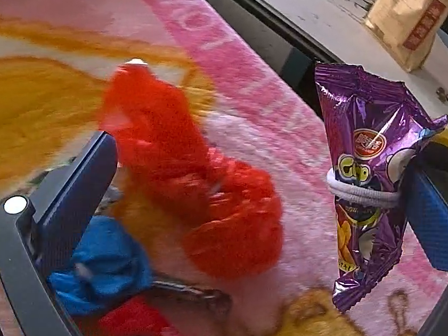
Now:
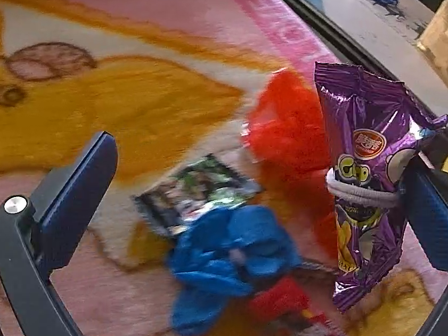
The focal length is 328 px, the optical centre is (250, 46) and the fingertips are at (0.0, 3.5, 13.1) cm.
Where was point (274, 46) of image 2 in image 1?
[170, 35]
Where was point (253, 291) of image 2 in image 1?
[103, 311]
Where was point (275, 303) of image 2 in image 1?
[120, 327]
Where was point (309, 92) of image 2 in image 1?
[168, 86]
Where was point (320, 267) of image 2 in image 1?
[184, 288]
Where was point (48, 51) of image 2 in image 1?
out of view
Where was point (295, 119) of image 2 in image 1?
[148, 118]
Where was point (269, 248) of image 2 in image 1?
[114, 265]
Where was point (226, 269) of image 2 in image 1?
[70, 284]
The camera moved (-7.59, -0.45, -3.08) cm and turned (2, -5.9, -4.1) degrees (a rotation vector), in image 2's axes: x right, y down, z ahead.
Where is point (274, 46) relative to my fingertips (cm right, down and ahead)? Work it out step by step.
In image 1: (170, 35)
Lens distortion: small
Without the rotation = (170, 35) rotated by (-2, 5.9, 4.1) degrees = (206, 42)
Shift in x = 206 - 274 = -68 px
Pixels from centre = 206 - 250 = -44 px
Depth = (focal length × move right - pixels from centre × move ahead) / shift = (328 × (-7.59) - (-44) × (-3.08)) / (-68) = (-2489.52 - 135.52) / (-68) = -2625.04 / (-68) = 38.6 cm
Right of the camera = (x - centre x) × depth / focal length = (274 - 250) × 38.6 / 328 = 2.8 cm
Down from the camera = (y - centre y) × depth / focal length = (46 - 46) × 38.6 / 328 = 0.0 cm
From the fingertips = (right, down, depth) - fingertips = (2.8, 0.0, 38.6) - (0.0, 3.5, 13.1) = (2.8, -3.5, 25.5) cm
Between the fingers? no
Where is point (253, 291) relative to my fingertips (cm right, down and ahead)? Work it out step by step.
In image 1: (103, 311)
Lens distortion: too large to triangulate
Depth by eye ≈ 14.4 cm
Right of the camera ≈ 0.2 cm
Down from the camera ≈ 13.6 cm
From the fingertips = (right, down, depth) - fingertips = (0.2, 13.6, 14.4) - (0.0, 3.5, 13.1) = (0.2, 10.1, 1.3) cm
Between the fingers? no
